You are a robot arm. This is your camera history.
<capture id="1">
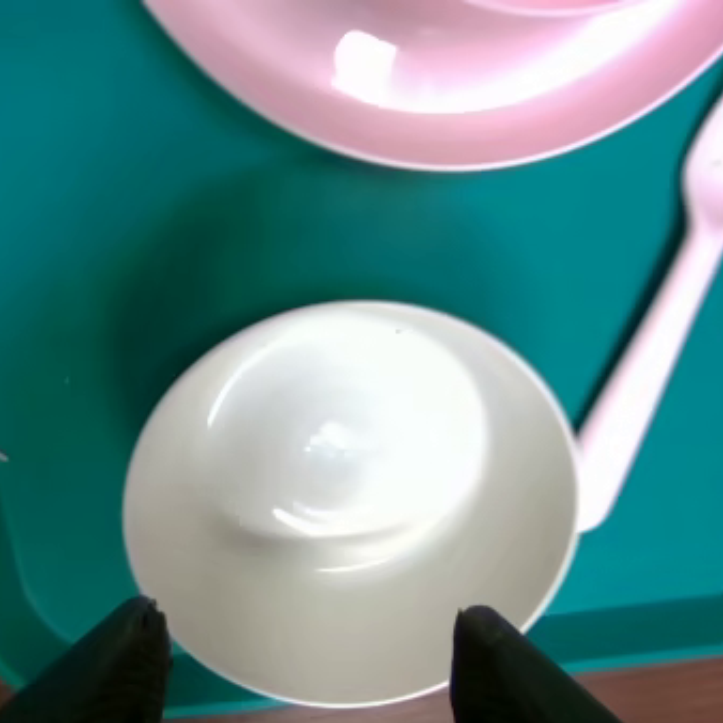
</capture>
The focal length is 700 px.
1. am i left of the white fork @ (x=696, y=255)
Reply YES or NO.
YES
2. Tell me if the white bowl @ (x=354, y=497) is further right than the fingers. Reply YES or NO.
YES
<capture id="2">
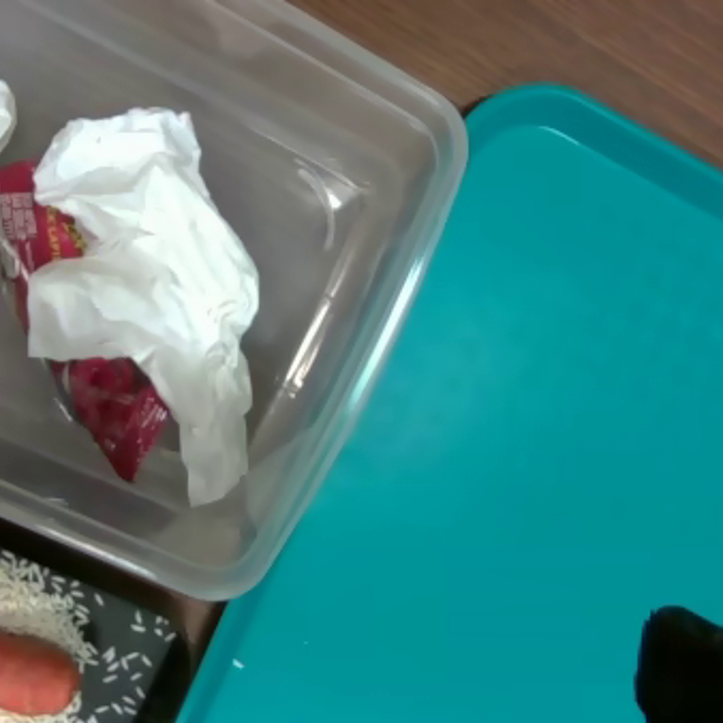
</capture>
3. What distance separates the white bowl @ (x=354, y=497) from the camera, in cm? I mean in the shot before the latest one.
21.7
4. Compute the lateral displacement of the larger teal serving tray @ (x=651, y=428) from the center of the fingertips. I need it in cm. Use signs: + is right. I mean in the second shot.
17.4
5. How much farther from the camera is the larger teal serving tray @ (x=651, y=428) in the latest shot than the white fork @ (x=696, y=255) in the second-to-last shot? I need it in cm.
15.4
